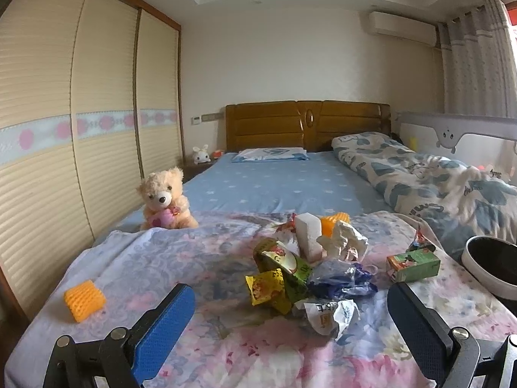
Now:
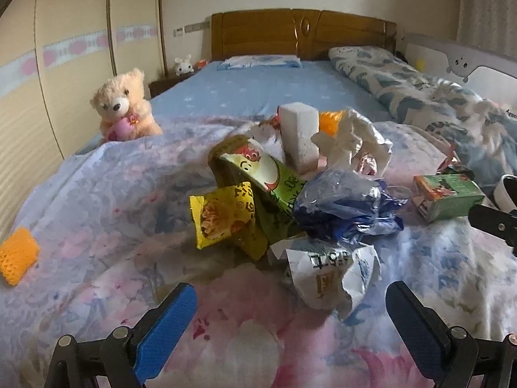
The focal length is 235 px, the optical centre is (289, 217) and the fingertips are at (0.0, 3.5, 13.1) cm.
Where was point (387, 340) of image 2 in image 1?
[365, 352]
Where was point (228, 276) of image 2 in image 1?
[267, 323]
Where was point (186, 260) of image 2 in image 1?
[238, 315]
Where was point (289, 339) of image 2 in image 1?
[306, 353]
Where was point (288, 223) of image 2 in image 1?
[304, 292]
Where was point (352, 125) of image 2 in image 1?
[341, 231]
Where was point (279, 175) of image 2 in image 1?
[297, 264]
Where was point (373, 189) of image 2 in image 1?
[350, 268]
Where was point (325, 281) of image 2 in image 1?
[325, 318]
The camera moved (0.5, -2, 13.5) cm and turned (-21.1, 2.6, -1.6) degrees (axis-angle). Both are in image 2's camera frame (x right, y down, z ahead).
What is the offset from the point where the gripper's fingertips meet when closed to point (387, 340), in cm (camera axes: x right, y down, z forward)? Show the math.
In image 1: (365, 352)
Lens distortion: too large to triangulate
Depth by eye ≈ 13.6 cm
Right of the camera ≈ 6.8 cm
Down from the camera ≈ 8.6 cm
From the fingertips = (right, down, depth) − fingertips = (6.8, 8.6, 13.6) − (0.0, 3.5, 13.1) = (6.8, 5.1, 0.5) cm
Between the fingers? no
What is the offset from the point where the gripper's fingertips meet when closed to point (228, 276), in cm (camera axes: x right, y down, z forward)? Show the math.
In image 1: (267, 323)
Lens distortion: too large to triangulate
Depth by eye ≈ 17.9 cm
Right of the camera ≈ -4.9 cm
Down from the camera ≈ 4.7 cm
From the fingertips = (right, down, depth) − fingertips = (-4.9, 4.7, 17.9) − (0.0, 3.5, 13.1) = (-4.9, 1.2, 4.8) cm
Between the fingers? no
